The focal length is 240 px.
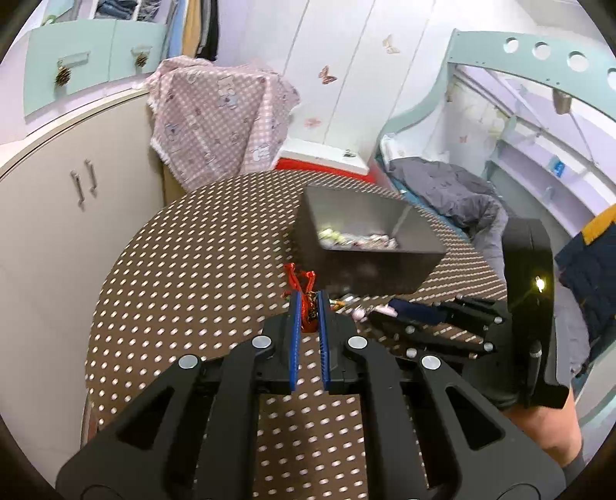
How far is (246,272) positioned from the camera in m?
0.218

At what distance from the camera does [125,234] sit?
710 mm

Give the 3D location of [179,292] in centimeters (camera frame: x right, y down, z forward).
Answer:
(-11.1, 4.7, 17.9)

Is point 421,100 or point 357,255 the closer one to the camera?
point 357,255

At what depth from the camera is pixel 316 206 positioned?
25.6 centimetres

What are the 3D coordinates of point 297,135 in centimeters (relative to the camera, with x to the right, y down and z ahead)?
(-8.3, -70.8, 154.0)

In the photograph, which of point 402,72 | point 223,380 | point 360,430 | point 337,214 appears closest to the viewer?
point 223,380

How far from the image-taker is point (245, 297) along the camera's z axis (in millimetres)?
198

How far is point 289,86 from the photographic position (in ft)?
3.692

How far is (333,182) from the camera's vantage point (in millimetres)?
408

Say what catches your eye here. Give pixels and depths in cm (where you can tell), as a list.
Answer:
- grey blanket (454, 189): 118.7 cm
- cream cabinet (77, 192)

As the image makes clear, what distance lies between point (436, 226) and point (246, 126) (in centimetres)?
73.2

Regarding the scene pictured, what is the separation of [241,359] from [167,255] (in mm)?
182

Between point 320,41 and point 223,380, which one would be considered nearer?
point 223,380

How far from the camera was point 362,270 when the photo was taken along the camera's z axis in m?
0.198

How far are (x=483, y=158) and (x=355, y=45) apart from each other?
1.438 metres

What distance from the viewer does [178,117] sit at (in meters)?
0.754

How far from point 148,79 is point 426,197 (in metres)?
1.415
